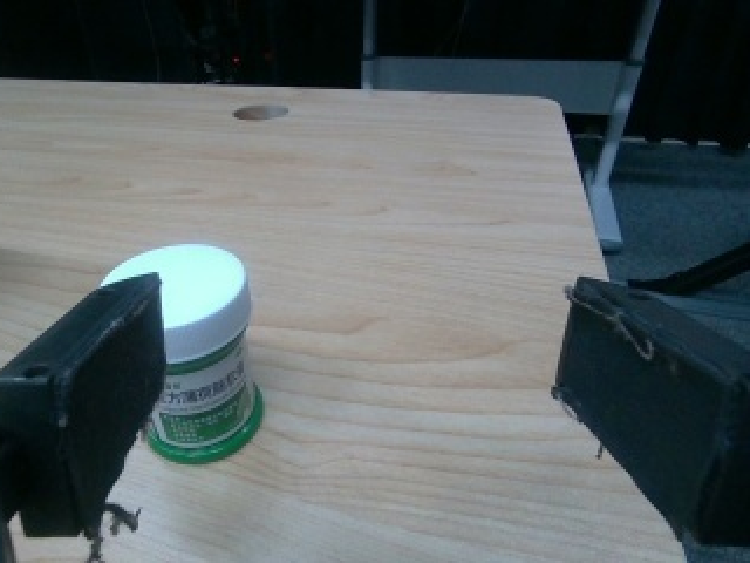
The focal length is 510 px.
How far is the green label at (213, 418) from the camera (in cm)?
14.7
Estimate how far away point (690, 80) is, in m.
1.92
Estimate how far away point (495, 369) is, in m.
0.18
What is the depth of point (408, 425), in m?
0.16
